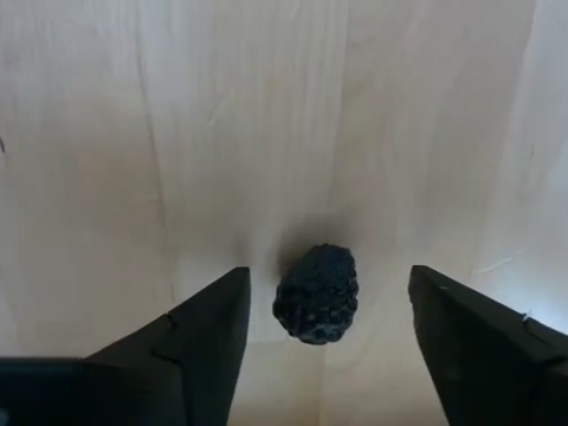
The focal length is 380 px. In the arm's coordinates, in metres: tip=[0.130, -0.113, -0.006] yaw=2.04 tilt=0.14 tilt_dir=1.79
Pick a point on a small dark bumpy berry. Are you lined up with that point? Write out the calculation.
Small dark bumpy berry: pixel (316, 295)
Spot straight below the gripper: (320, 283)
Error right in the picture ≈ -0.004 m
Error up in the picture ≈ 0.004 m
Picture right, in the arm's axes = (cos(yaw), sin(yaw)) = (cos(2.04), sin(2.04)) = (-0.452, 0.892)
Picture up, in the arm's axes = (-sin(yaw), cos(yaw)) = (-0.892, -0.452)
Move = error right * picture right + error up * picture up = -0.004 * (-0.452, 0.892) + 0.004 * (-0.892, -0.452) = (-0.002, -0.005) m
Target = tip + move = (0.130, -0.113) + (-0.002, -0.005) = (0.128, -0.118) m
Length of the move = sqrt((-0.002)^2 + (-0.005)^2) = 0.005 m
Lined up (within 0.02 m)? 0.005 < 0.02, so yes
